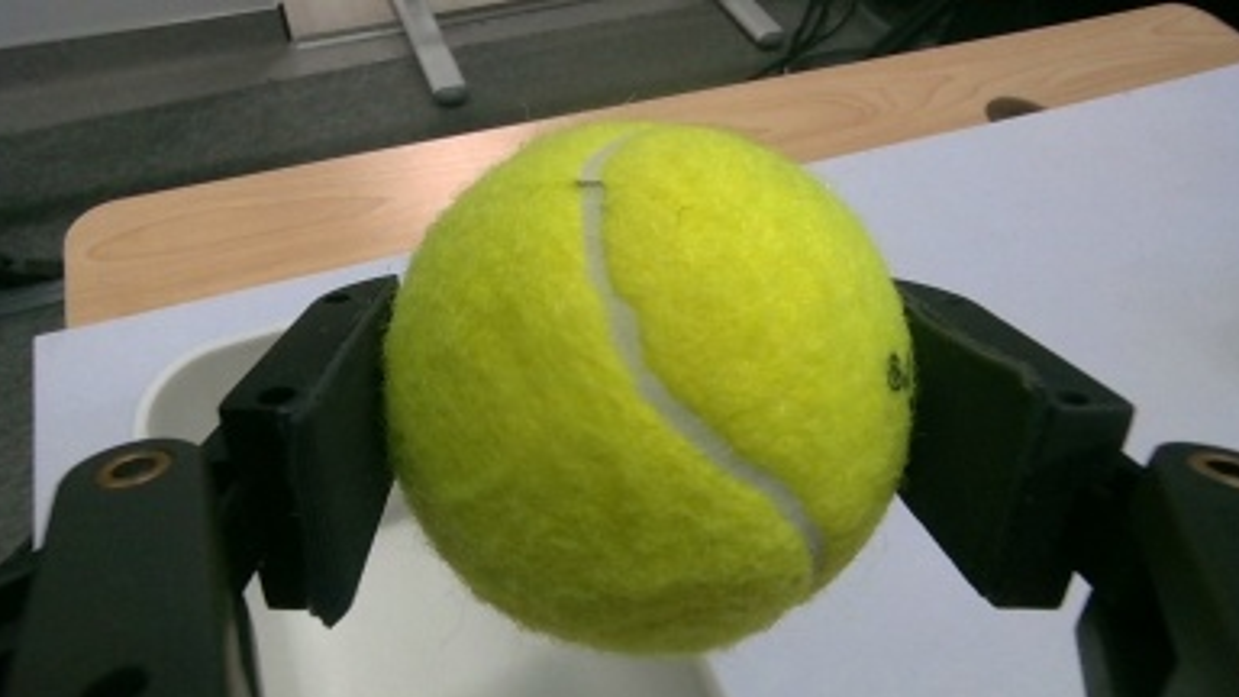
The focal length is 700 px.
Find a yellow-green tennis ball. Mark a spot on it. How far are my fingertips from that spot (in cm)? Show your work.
Where the fingertips would meet: pixel (621, 357), depth ≈ 10.8 cm
Yellow-green tennis ball: pixel (650, 356), depth ≈ 7.3 cm
Forward = object depth − fingertip depth = 7.3 − 10.8 = -3.5 cm
Right of the fingertips ≈ 0.1 cm
Down from the fingertips ≈ 0.1 cm
Straight-line distance = √(forward² + right² + down²) = √((-3.5)² + 0.1² + 0.1²) = 3.5 cm
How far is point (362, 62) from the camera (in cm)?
159.1
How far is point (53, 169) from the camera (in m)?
1.319
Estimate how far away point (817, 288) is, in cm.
7.8
